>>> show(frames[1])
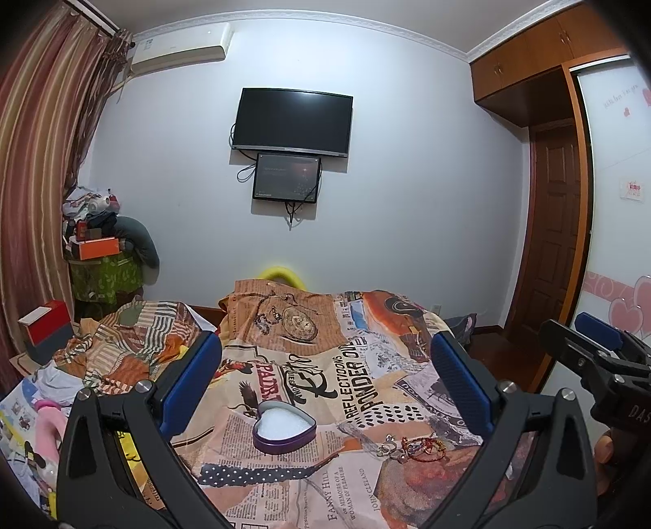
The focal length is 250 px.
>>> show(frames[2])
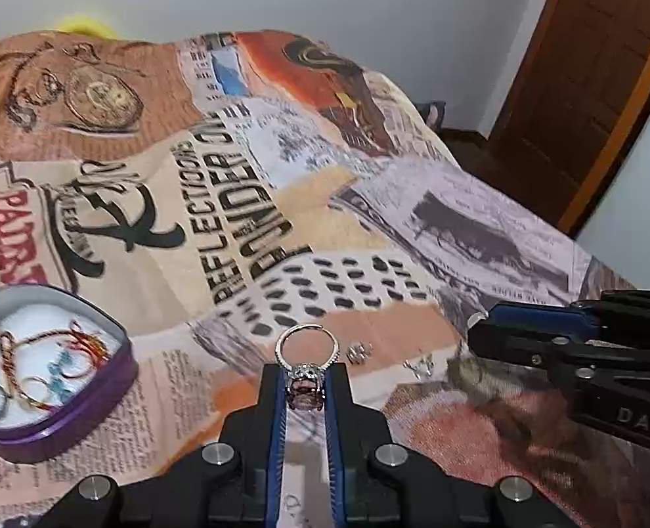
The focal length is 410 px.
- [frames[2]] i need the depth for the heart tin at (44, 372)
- The heart tin at (44, 372) sits about 0.17 meters away.
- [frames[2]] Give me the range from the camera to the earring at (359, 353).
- I'd say 0.21 meters.
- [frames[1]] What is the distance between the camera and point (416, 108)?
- 1.51 meters from the camera.
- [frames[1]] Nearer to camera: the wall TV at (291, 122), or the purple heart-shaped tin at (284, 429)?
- Going with the purple heart-shaped tin.
